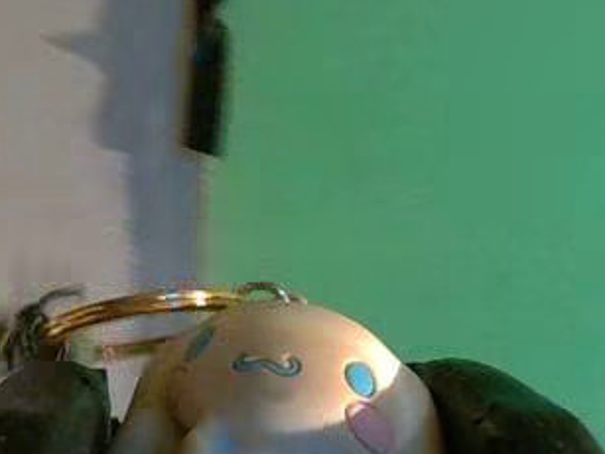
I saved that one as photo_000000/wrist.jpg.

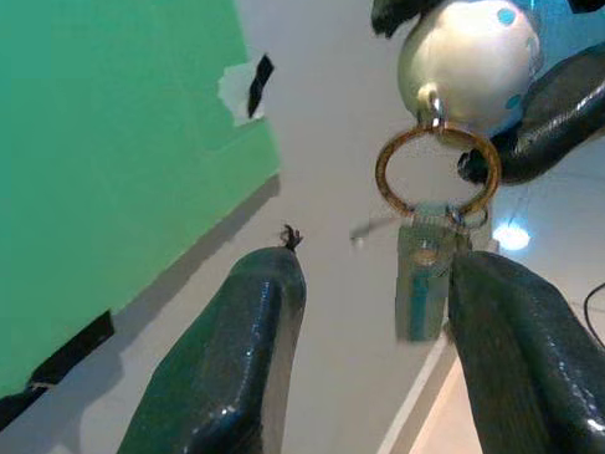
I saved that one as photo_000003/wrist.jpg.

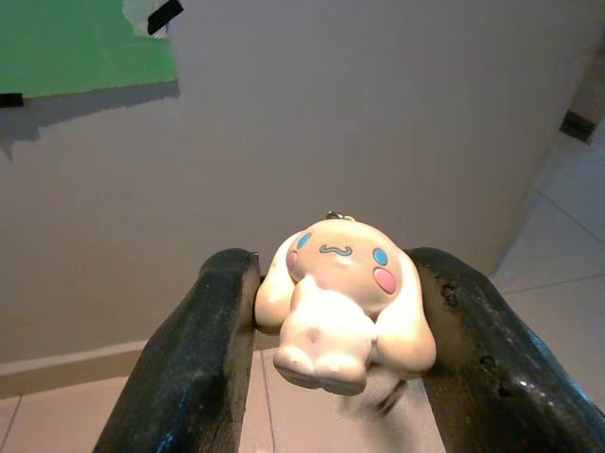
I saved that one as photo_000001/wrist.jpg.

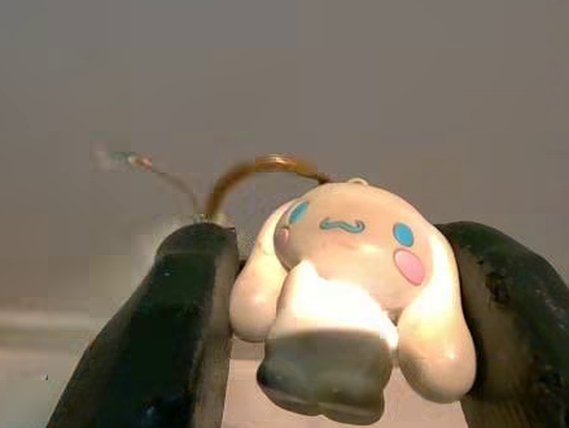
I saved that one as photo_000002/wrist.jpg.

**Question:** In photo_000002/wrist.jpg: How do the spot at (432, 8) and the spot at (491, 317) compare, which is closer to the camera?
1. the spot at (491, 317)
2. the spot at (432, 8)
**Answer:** 1. the spot at (491, 317)

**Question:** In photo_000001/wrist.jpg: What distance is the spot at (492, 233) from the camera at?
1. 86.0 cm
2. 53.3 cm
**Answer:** 1. 86.0 cm

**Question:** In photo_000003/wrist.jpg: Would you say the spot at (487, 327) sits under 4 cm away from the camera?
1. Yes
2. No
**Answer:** 2. No

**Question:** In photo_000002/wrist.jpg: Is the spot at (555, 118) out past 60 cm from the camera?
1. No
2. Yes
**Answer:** 1. No

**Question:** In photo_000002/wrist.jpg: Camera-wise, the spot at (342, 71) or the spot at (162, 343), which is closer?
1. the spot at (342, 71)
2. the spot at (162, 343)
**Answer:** 2. the spot at (162, 343)

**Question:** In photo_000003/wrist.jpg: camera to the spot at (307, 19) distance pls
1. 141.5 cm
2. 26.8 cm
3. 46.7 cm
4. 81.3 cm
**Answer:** 3. 46.7 cm

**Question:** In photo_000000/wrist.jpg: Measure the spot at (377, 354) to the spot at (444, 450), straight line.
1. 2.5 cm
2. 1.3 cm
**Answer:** 2. 1.3 cm

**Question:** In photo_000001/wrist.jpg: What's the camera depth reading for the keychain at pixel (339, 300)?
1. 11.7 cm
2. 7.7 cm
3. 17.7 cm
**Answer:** 2. 7.7 cm

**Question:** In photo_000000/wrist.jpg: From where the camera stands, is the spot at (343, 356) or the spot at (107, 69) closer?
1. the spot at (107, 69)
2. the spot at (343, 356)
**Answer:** 2. the spot at (343, 356)

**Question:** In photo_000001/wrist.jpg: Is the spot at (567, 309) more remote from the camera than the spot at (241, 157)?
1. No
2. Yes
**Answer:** 2. Yes

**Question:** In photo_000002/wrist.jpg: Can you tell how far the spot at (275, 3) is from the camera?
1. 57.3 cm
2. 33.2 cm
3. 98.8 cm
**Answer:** 2. 33.2 cm

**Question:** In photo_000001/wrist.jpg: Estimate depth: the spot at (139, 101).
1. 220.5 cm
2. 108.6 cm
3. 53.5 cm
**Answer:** 3. 53.5 cm

